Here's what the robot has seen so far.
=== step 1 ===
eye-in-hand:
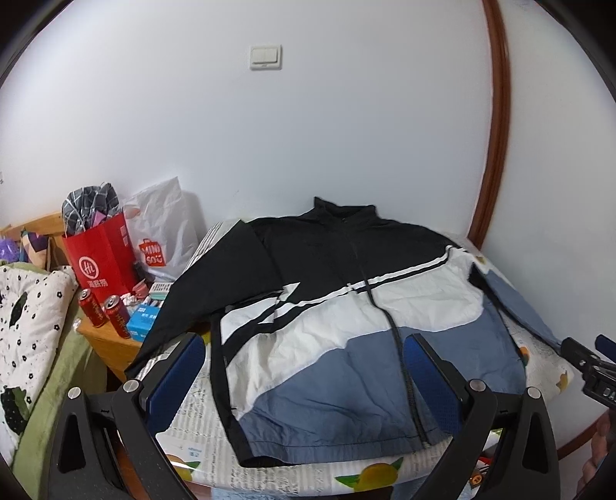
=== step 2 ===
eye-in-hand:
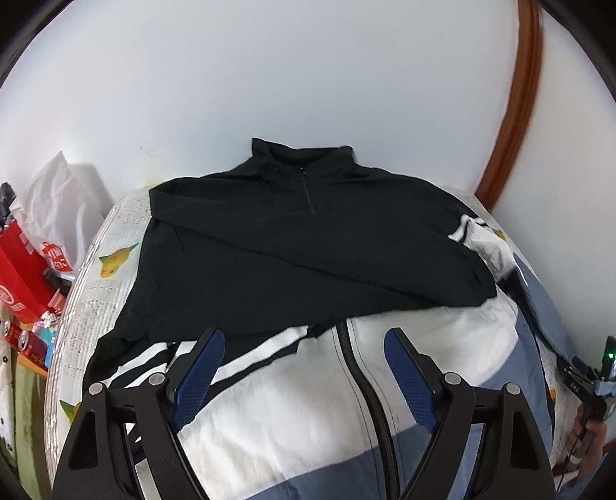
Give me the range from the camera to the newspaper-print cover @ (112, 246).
About 285 mm.
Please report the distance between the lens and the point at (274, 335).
About 224 mm.
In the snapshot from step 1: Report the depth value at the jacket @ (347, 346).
About 322 mm.
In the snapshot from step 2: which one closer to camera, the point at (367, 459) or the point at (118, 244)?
The point at (367, 459).
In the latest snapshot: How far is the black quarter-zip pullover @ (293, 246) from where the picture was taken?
About 310 mm.
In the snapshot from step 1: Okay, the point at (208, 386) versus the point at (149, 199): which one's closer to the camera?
The point at (208, 386).
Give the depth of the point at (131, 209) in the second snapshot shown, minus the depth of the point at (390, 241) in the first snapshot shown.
-287 mm.
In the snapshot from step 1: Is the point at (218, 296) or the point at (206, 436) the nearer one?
The point at (206, 436).
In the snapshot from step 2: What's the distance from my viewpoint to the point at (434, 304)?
About 263 mm.
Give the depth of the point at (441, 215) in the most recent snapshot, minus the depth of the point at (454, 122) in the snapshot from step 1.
-161 mm.
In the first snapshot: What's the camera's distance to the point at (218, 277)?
About 432 mm.
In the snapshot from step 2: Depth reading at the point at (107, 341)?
About 170 mm.
